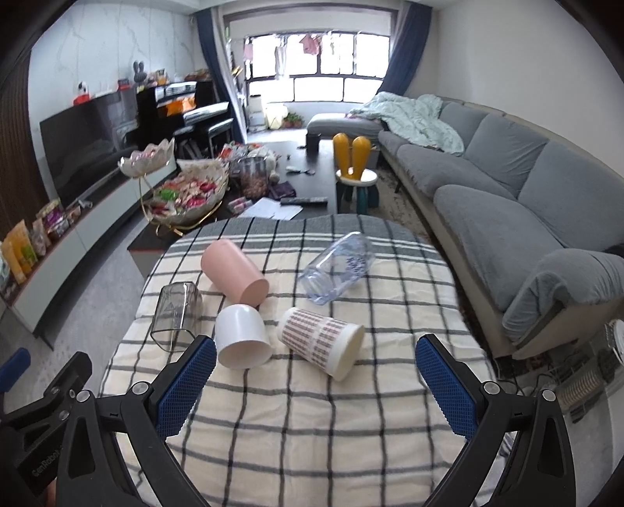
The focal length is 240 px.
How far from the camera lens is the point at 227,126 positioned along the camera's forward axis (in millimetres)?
2505

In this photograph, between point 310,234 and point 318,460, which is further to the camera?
point 310,234

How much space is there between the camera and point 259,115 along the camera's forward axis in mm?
3859

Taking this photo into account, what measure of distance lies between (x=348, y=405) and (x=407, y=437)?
0.084 m

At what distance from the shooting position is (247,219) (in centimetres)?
54.1

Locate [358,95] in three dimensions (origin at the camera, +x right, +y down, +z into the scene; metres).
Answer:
(0.817, -3.294, 3.662)

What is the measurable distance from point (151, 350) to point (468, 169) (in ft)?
5.554

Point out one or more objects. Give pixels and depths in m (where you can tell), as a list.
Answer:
- grey sofa [527, 195]
- clear square glass [176, 314]
- checked cloth [312, 421]: 0.235 m
- pink cup [234, 271]: 0.333 m
- dark coffee table [312, 156]: 1.222 m
- clear blue plastic cup [339, 267]

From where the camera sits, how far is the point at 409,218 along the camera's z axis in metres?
1.501

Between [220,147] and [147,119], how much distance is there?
3.995 feet

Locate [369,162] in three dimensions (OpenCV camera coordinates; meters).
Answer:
(0.524, -1.033, 2.139)

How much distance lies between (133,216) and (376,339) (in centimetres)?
217.1

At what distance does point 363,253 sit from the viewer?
0.359 meters

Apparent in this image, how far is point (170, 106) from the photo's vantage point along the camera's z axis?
1621mm

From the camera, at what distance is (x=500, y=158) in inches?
43.33

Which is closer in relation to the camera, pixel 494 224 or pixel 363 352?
pixel 363 352

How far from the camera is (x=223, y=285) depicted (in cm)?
33.6

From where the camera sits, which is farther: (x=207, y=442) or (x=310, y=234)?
(x=310, y=234)
